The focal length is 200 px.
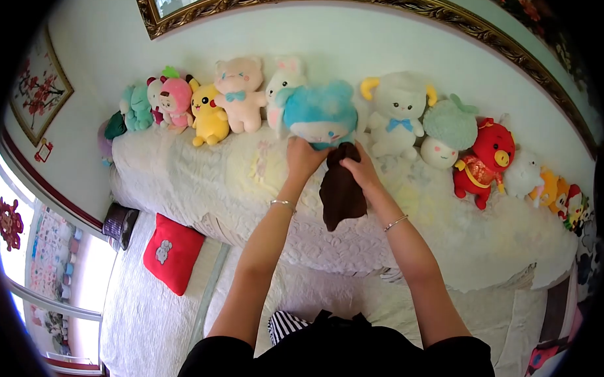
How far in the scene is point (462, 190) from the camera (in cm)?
50.3

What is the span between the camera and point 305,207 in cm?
58.8

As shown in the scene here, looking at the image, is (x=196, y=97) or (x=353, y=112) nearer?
(x=353, y=112)

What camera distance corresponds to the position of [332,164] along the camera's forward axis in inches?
17.72

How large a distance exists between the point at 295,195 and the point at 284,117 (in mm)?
168

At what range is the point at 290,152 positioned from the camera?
46.1 centimetres

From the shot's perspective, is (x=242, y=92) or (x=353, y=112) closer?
(x=353, y=112)

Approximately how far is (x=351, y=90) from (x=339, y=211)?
26.5 centimetres

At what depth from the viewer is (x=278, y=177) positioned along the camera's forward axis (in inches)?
22.69

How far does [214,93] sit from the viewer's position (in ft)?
1.83

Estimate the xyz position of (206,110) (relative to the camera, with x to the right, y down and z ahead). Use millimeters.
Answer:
(-319, -260, 583)

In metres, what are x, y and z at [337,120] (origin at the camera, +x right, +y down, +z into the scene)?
(0.067, -0.128, 0.361)

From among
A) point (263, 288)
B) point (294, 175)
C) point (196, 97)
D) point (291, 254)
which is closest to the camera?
point (263, 288)

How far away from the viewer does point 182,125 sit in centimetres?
67.1

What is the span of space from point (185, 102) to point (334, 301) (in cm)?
102.8

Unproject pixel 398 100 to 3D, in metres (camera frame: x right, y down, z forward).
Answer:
(0.225, -0.207, 0.400)

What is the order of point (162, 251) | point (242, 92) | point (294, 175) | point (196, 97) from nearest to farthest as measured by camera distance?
point (294, 175) < point (242, 92) < point (196, 97) < point (162, 251)

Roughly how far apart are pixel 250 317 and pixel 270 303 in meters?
0.69

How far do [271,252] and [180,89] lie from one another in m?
0.63

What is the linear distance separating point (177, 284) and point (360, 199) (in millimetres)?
981

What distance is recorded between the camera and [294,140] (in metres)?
0.47

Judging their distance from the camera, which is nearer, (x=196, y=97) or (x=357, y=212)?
(x=357, y=212)

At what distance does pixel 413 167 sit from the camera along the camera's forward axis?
0.52 meters
